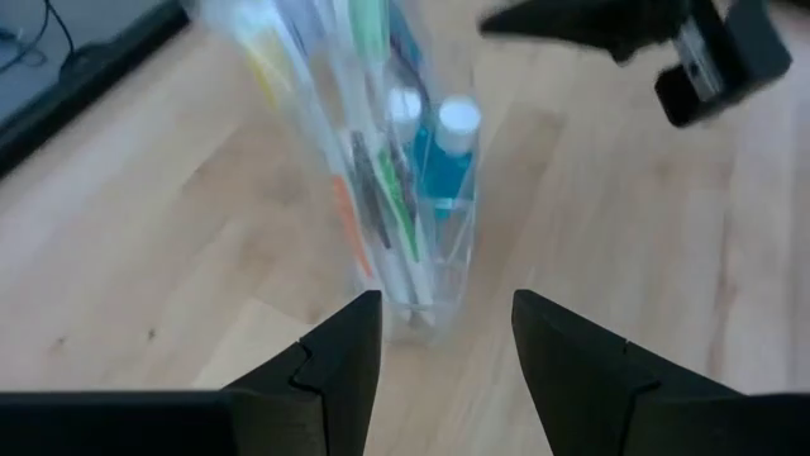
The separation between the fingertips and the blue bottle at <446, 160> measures 13.3 cm.
